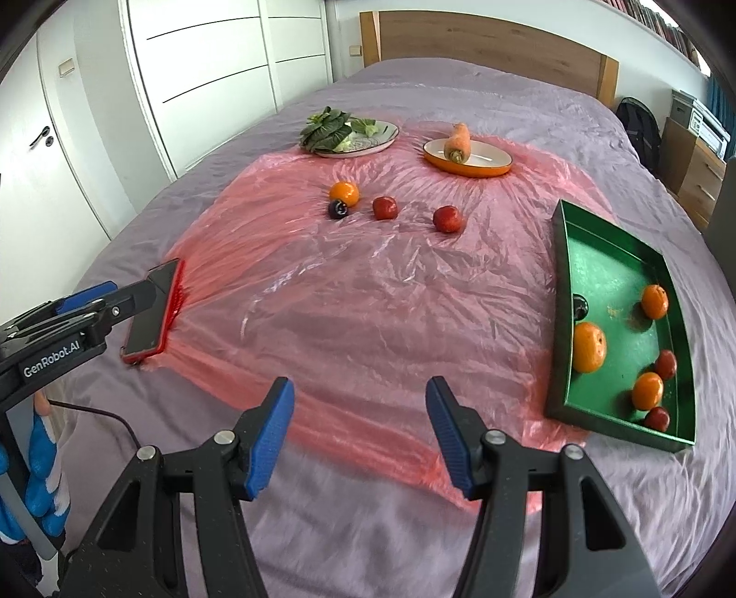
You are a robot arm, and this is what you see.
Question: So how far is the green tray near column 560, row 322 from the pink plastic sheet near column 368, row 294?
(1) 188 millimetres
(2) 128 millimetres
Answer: (1) 188 millimetres

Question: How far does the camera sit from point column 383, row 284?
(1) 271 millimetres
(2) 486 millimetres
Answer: (1) 271 millimetres

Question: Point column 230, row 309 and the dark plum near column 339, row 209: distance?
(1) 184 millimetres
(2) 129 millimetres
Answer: (1) 184 millimetres

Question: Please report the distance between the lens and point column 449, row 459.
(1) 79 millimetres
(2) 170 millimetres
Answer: (1) 79 millimetres

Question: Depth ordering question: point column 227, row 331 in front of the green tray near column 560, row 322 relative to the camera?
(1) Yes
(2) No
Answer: (2) No

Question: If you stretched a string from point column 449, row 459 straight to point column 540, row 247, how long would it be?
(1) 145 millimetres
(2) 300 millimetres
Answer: (2) 300 millimetres

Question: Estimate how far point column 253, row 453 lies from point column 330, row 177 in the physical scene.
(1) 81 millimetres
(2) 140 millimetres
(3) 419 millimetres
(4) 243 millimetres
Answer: (3) 419 millimetres

